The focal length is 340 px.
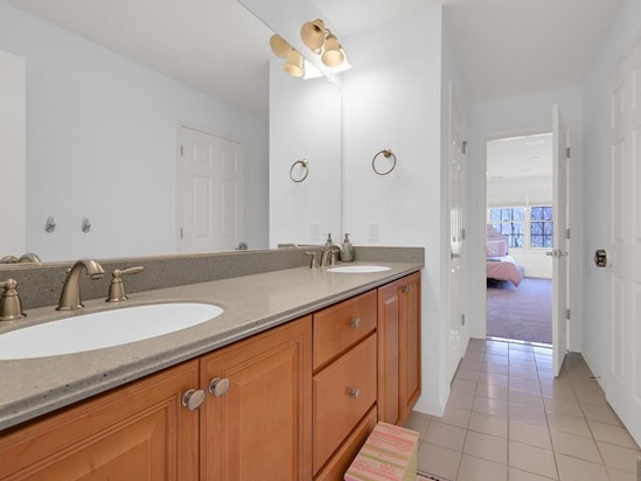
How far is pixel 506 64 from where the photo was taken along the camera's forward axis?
2.63m

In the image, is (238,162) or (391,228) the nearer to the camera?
(238,162)

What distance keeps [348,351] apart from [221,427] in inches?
22.9

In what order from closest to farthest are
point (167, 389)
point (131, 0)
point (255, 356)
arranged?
point (167, 389)
point (255, 356)
point (131, 0)

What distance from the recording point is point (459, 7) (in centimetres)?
199

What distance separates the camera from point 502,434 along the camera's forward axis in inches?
67.5

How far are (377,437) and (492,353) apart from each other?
2.11 meters

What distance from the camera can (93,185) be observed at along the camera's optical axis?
100 cm

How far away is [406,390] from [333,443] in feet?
2.62

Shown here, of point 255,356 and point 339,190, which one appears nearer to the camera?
point 255,356

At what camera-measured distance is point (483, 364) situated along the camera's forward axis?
2.64 metres

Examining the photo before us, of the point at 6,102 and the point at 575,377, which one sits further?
the point at 575,377

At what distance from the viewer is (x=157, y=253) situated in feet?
3.82

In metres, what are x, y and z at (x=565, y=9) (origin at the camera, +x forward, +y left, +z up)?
(1.98, -1.50, 1.41)

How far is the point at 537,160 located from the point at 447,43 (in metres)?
4.83

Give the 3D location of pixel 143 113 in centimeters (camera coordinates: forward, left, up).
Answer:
(112, 57, 41)

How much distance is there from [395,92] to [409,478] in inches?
79.1

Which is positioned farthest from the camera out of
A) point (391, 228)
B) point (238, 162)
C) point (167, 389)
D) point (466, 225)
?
point (466, 225)

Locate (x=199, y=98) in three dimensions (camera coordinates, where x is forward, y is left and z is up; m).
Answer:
(1.29, 0.45, 0.53)

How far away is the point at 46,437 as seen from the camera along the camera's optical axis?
435 mm

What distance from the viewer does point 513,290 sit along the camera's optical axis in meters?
6.07

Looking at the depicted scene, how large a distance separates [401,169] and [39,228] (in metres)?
1.75

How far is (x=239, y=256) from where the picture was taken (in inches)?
58.4
